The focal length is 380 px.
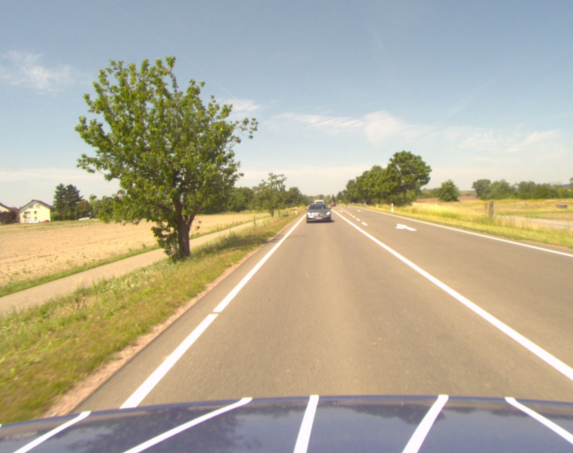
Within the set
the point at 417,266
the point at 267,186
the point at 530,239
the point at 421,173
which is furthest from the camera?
the point at 421,173

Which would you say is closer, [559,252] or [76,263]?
[559,252]

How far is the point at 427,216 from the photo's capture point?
29965 millimetres

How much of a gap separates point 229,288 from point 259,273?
152cm

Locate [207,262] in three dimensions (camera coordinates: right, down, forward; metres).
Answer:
(-2.37, 1.09, 12.08)

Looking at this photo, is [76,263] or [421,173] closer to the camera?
[76,263]

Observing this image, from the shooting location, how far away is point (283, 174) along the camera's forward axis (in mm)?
47419

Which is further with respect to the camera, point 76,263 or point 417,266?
point 76,263

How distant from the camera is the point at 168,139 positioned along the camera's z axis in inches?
576

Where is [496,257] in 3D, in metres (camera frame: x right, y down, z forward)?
(5.55, 0.82, 9.66)

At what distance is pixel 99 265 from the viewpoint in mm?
20281

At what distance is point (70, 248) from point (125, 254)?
30.7 feet

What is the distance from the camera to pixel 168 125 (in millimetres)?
14425

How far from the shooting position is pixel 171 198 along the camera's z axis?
1199cm

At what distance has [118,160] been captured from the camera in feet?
44.2

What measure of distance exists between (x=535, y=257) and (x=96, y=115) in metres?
13.7

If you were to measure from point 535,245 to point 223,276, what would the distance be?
32.1 ft

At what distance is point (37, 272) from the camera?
20157 millimetres

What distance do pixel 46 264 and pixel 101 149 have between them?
13544 millimetres

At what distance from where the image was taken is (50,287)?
15.7 m

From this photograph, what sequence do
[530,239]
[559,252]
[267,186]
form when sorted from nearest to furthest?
[559,252] < [530,239] < [267,186]

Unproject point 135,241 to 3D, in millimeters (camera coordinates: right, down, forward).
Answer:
(-13559, 1233, 36068)

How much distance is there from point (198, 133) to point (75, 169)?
15.4 feet
